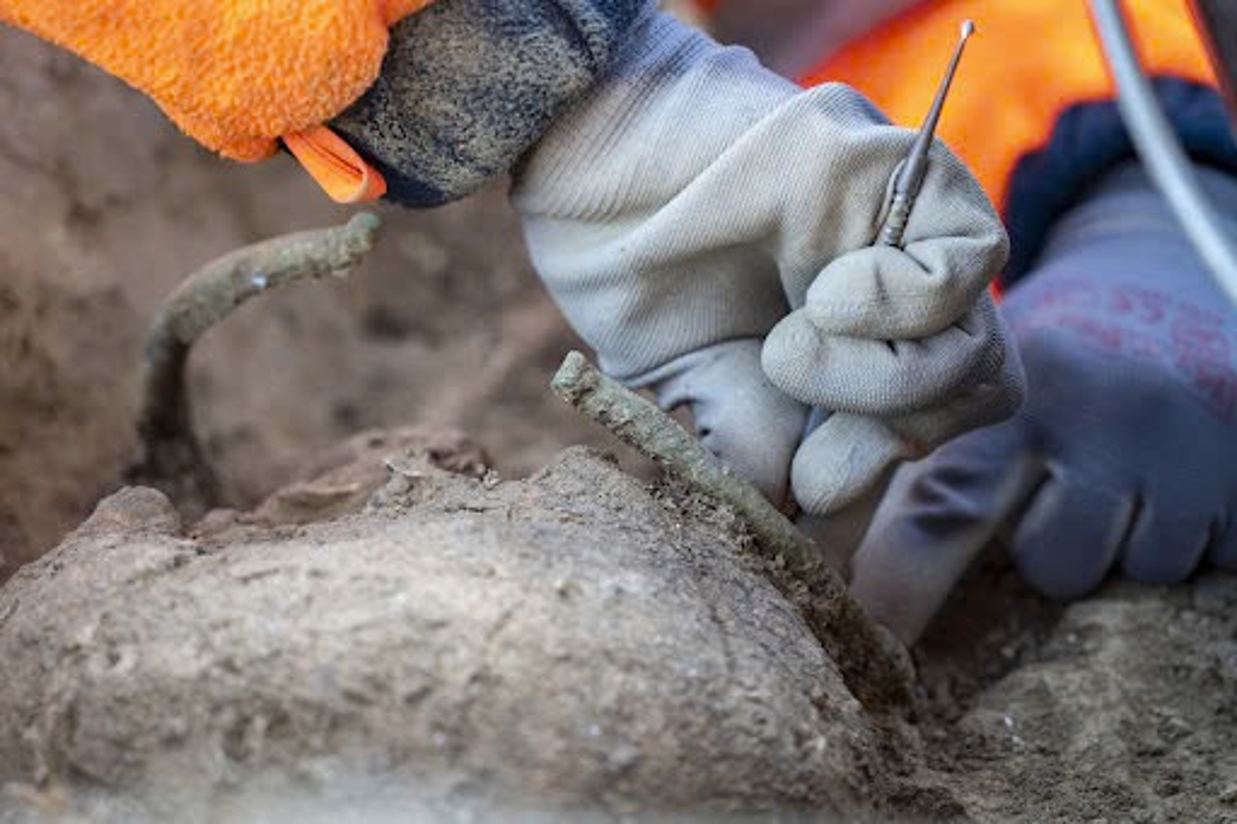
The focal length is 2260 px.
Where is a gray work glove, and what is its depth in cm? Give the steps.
Pixel: (764, 250)
Edges: (566, 114), (996, 419)
Size in pixels = sqrt((996 - 566)^2 + (419 - 114)^2) = 527 px
Real size: about 14.9 cm
Depth = focal length * real size / size in pixels = 2260 * 14.9 / 527 = 63.9 cm
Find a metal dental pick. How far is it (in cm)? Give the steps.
Pixel: (919, 155)
Edges: (885, 245), (970, 20)
Size in pixels = sqrt((970 - 885)^2 + (245 - 20)^2) = 241 px
Real size: about 6.5 cm
Depth = focal length * real size / size in pixels = 2260 * 6.5 / 241 = 61.0 cm
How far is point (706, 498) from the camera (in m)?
0.619
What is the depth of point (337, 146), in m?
0.620
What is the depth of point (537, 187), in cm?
66.5
